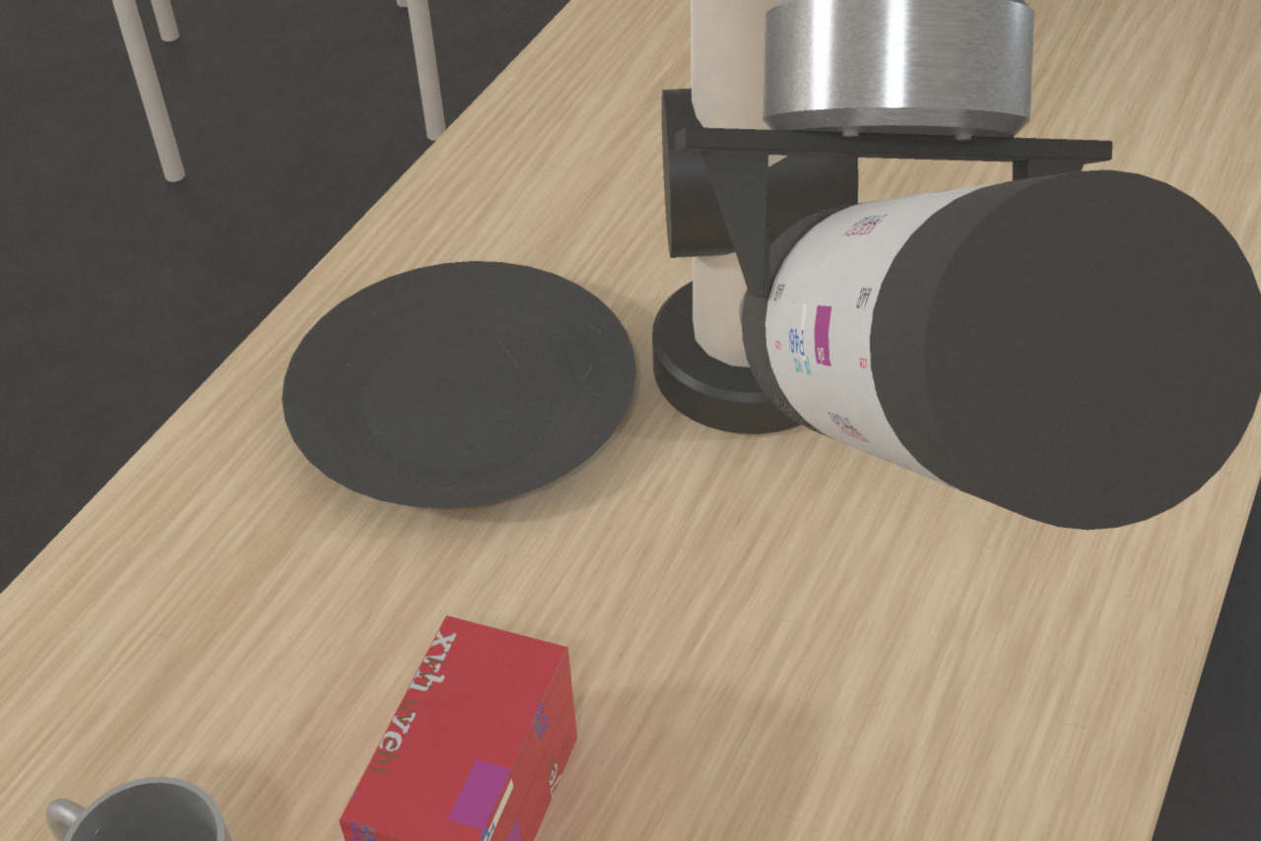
Ranking the plate located at (459, 384) and the bottle located at (1021, 341) by depth, the farther comes out as the plate.
Point (871, 442) appears at a camera distance of 0.409 meters.
Point (554, 289) sits 1.034 meters from the camera.
Comparing point (437, 809) with point (338, 656), the nearer to the camera is point (437, 809).
Seen from the camera, of point (81, 355) and point (1192, 731) the further one is point (81, 355).
